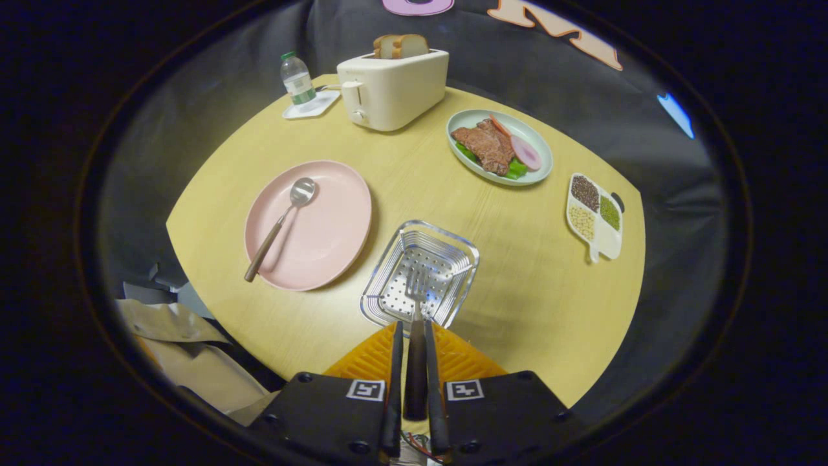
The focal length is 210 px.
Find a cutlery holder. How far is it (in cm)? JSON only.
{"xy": [446, 256], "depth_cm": 26.4}
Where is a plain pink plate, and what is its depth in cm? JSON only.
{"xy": [324, 239], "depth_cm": 27.7}
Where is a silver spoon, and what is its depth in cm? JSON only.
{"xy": [280, 223], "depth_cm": 26.2}
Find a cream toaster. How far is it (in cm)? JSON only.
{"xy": [394, 91], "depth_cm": 24.2}
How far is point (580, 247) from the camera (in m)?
0.284
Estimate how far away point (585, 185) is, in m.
0.300
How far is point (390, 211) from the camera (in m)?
0.297
